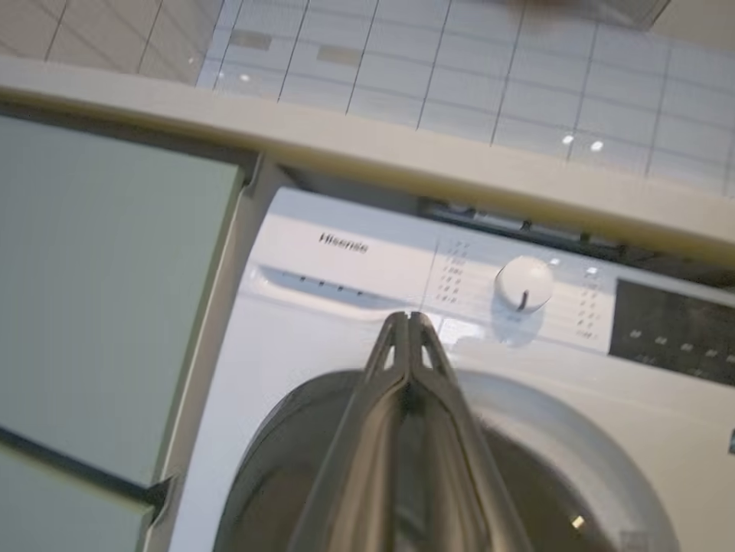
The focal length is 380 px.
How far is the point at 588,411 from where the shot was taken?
1.093 feet

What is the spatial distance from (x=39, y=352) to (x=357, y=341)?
363 millimetres

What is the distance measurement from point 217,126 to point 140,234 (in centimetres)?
14.6

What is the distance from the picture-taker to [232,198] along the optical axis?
1.334ft

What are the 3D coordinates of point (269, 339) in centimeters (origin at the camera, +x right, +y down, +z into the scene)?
(-10.0, 6.6, 40.1)

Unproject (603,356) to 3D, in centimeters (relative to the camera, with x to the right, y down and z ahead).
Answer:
(22.3, 7.7, 33.3)

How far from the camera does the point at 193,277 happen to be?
1.352ft

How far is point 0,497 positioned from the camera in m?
0.454

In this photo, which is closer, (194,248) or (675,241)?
(675,241)

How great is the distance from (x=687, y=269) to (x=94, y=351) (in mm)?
645

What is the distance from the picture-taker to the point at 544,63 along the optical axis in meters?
0.757

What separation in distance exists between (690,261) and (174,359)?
54.4 centimetres

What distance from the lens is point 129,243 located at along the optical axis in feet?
1.388

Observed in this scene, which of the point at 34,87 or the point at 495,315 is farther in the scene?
the point at 34,87

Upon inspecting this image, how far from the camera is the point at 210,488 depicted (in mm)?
399

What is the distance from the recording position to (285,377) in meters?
0.394

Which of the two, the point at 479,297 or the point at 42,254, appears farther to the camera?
the point at 42,254

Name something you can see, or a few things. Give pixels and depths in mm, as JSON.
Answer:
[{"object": "round dial", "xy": [523, 282], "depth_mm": 344}]
